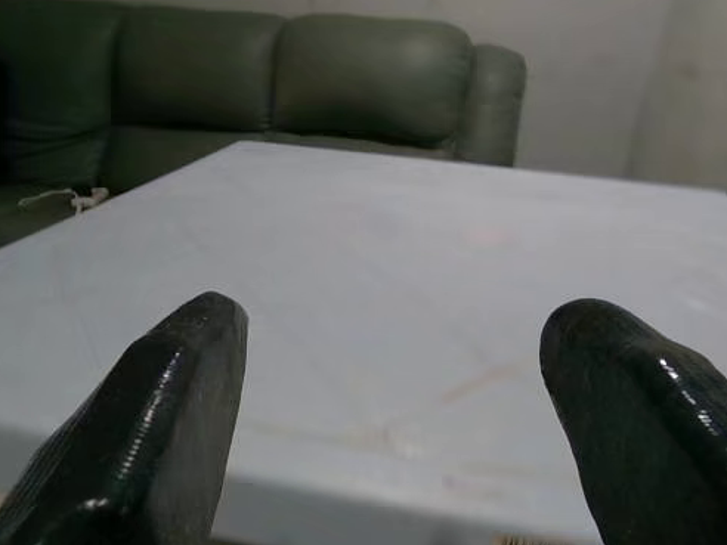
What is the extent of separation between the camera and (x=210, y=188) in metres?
0.741

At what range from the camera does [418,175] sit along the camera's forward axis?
872mm

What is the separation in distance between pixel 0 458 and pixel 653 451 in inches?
10.74

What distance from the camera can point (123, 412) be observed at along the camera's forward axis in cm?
6.3

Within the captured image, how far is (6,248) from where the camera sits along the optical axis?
0.452 metres

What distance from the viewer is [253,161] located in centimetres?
85.7

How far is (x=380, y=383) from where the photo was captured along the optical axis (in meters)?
0.319

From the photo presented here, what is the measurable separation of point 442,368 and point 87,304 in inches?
8.90

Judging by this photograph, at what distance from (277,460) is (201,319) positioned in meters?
0.183

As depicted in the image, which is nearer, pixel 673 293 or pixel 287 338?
pixel 287 338

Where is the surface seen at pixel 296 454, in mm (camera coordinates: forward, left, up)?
(259, 30, -79)

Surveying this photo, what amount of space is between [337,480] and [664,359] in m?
0.193

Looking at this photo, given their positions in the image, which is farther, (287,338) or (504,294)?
(504,294)

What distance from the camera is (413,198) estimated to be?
79.5cm

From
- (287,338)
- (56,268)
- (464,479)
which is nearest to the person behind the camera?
(464,479)

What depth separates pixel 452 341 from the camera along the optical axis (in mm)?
375

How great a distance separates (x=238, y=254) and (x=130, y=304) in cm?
12.1

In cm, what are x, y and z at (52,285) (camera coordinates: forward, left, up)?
(39.8, 21.0, -0.9)

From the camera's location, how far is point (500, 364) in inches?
13.88

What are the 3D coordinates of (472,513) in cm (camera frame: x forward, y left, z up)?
(23.3, -4.2, -9.4)

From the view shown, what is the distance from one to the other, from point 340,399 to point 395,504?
0.249 ft

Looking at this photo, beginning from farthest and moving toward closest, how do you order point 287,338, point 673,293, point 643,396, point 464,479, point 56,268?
point 673,293 > point 56,268 > point 287,338 > point 464,479 > point 643,396
